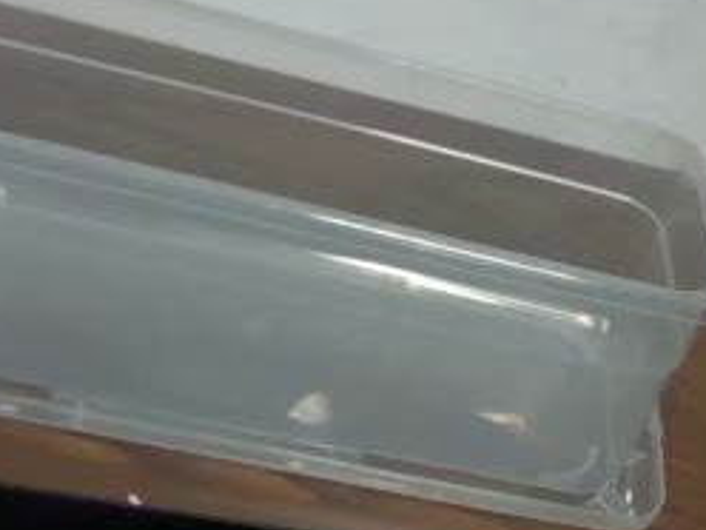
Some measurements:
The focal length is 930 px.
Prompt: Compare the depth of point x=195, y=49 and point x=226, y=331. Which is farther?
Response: Point x=195, y=49.

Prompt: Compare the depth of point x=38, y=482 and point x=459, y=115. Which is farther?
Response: Point x=459, y=115.

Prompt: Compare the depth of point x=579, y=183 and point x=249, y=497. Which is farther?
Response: Point x=579, y=183.

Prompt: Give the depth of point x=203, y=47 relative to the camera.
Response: Roughly 39.3cm from the viewpoint.

